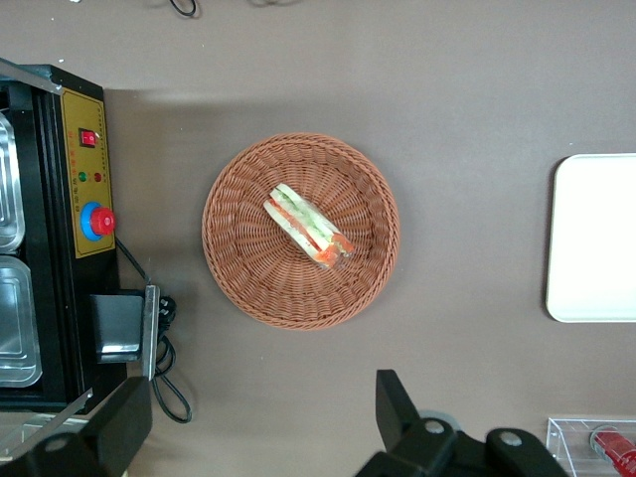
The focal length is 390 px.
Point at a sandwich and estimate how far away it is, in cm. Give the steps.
Pixel: (307, 225)
Endpoints: (294, 240), (320, 213)
Span in pixels = √((320 − 294)² + (240 − 213)²) = 37 px
Physical span ≈ 5.1 cm
Distance from the camera = focal length × physical span ÷ span in pixels = 390 × 5.1 ÷ 37 = 53.8 cm
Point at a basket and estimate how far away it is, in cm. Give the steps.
Pixel: (239, 288)
Endpoints: (202, 231), (399, 231)
Span in pixels = 399 − 202 = 197 px
Physical span ≈ 29.4 cm
Distance from the camera = focal length × physical span ÷ span in pixels = 390 × 29.4 ÷ 197 = 58.2 cm
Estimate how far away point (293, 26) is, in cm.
58.3
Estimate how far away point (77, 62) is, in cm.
60.5
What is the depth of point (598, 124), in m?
0.583
